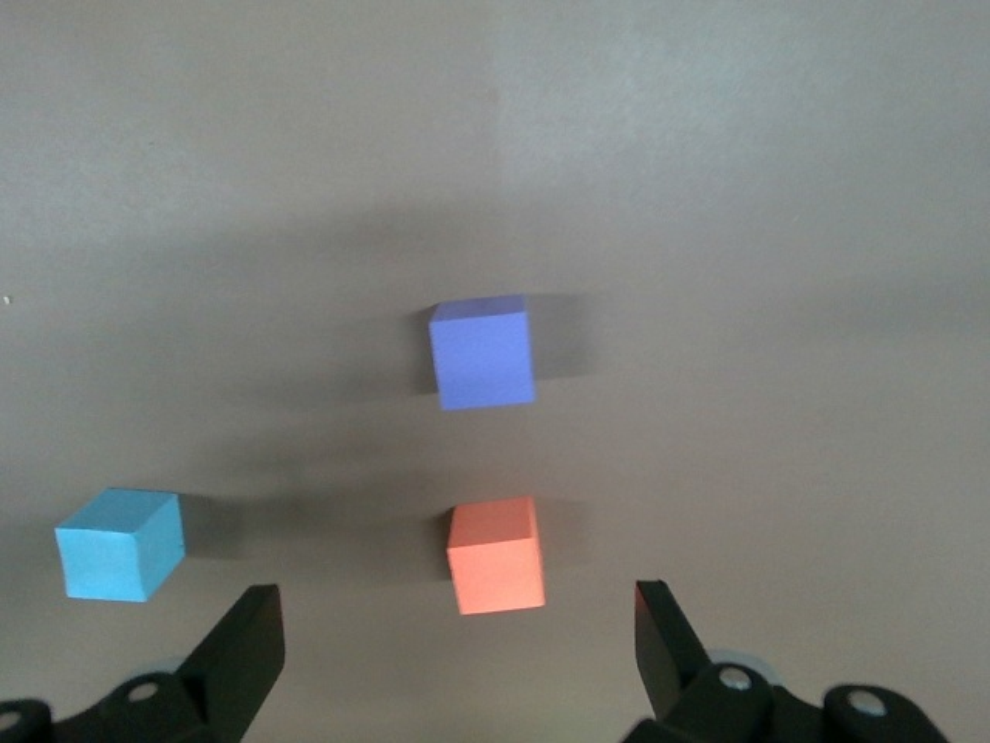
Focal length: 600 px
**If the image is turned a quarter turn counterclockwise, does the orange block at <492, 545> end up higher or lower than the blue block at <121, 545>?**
higher

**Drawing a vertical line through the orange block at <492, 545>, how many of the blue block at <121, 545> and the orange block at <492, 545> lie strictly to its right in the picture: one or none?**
none

